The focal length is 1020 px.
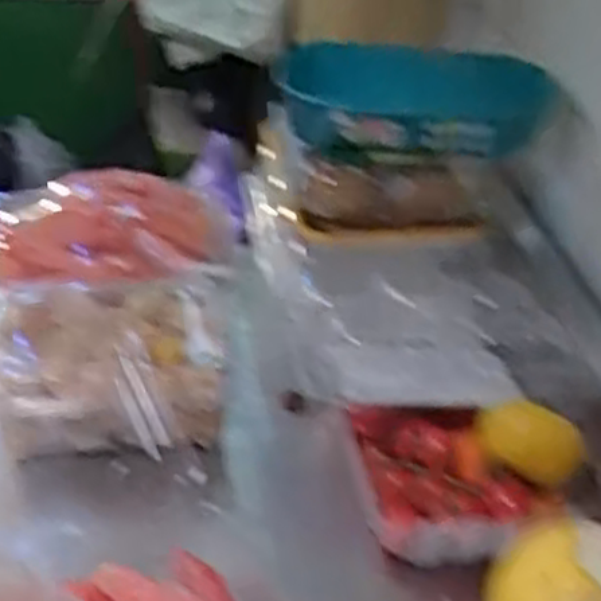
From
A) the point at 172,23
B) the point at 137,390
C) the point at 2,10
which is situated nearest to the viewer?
the point at 137,390

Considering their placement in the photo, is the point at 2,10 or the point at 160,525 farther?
the point at 2,10

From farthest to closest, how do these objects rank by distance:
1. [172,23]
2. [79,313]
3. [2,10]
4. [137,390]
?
[2,10] → [172,23] → [79,313] → [137,390]

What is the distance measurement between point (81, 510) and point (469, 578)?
0.27 meters

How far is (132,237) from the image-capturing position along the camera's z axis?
31.70 inches

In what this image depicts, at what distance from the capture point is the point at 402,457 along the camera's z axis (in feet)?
2.17

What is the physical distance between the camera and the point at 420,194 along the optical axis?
2.419ft

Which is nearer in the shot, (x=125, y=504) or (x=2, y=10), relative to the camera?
(x=125, y=504)

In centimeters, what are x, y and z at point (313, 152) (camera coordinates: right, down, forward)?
(0.9, -10.8, 76.0)

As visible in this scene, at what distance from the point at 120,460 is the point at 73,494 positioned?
0.05 meters

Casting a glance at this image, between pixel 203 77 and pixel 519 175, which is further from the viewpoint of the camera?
pixel 203 77

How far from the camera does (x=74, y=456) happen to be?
675mm

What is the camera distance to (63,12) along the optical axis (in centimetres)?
213.4

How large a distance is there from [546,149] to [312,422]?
0.27 m

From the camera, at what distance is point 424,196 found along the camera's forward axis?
2.416 ft

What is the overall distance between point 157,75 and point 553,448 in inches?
68.54

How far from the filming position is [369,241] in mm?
746

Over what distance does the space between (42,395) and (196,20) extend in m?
1.20

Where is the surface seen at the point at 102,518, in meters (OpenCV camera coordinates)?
(-0.140, 0.154, 0.703)

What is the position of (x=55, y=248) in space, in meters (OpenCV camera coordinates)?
(-0.191, -0.041, 0.785)

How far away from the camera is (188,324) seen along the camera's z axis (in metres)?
0.73

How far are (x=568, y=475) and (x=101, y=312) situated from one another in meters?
0.34

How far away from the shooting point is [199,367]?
26.19 inches
